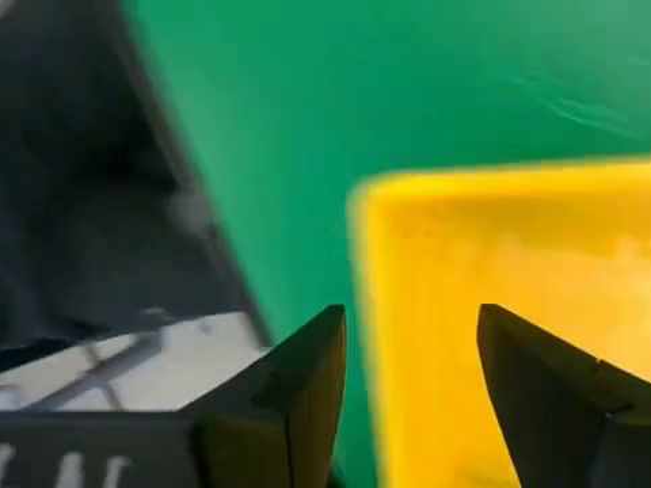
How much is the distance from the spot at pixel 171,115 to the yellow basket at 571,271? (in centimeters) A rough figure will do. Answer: 23 cm.
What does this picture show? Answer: A robot gripper is held over a yellow, tray-like container on a green surface, with a dark, blurry background on the left.
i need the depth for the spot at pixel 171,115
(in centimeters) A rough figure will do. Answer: 26 cm.
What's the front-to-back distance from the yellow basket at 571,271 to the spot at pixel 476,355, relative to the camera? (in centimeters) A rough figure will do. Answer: 3 cm.
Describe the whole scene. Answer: The dark jaws of a gripper reach in from the bottom of the view, over a bright yellow object with a raised rim that looks like a tray or bin. It rests on a smooth green surface. On the left, past the edge of the green surface, there are blurry dark shapes and a patch of pale floor.
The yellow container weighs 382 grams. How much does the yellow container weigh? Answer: 382 grams
